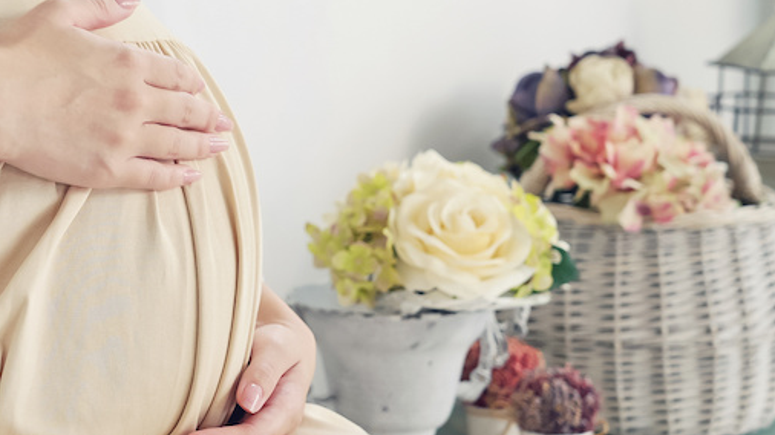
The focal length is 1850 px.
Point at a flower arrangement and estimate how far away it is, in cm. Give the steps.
Location: (438, 236)
Endpoints: (307, 230), (564, 245)
Apparent size = sqrt((564 - 307)**2 + (245 - 230)**2) = 257 px
Real size ~ 18.6 cm
Depth = focal length * real size / apparent size = 1850 * 18.6 / 257 = 133.9 cm
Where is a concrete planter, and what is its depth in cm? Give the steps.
Location: (391, 363)
Endpoints: (290, 302), (455, 394)
Apparent size = sqrt((455 - 290)**2 + (394 - 302)**2) = 189 px
Real size ~ 14.0 cm
Depth = focal length * real size / apparent size = 1850 * 14.0 / 189 = 137.0 cm
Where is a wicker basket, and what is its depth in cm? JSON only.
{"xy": [683, 308], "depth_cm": 146.5}
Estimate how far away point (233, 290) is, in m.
0.977
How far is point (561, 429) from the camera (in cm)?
138.1
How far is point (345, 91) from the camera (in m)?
1.593
